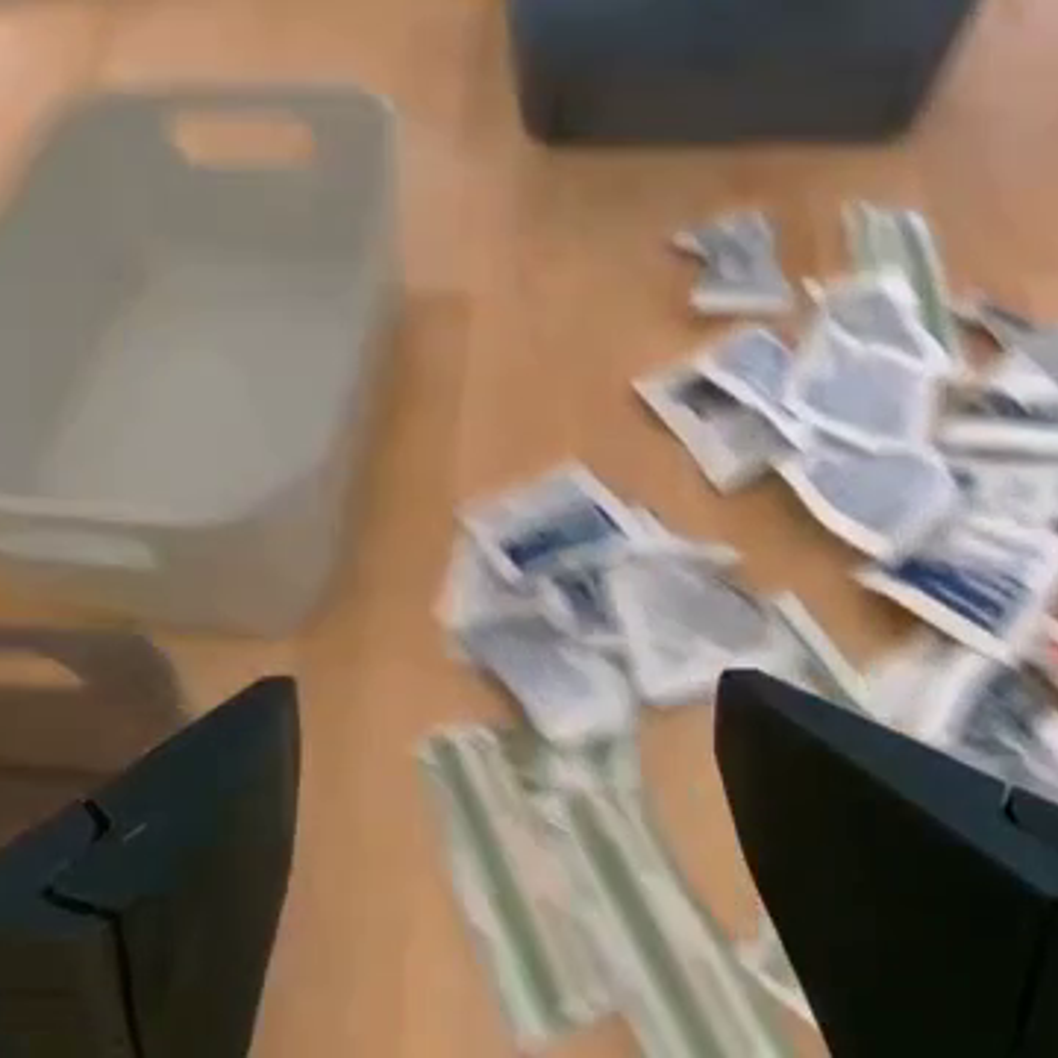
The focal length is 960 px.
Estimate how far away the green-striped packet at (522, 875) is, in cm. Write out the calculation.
Actual size ≈ 3.0 cm
Endpoints: (459, 901), (557, 862)
Size in pixels = sqrt((557 - 459)^2 + (901 - 862)^2) = 105 px
Distance from the camera = focal length * actual size / size in pixels = 960 * 3.0 / 105 = 27.4 cm
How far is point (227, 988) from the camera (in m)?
0.079
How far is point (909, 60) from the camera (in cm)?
38.2
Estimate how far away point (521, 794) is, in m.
0.278
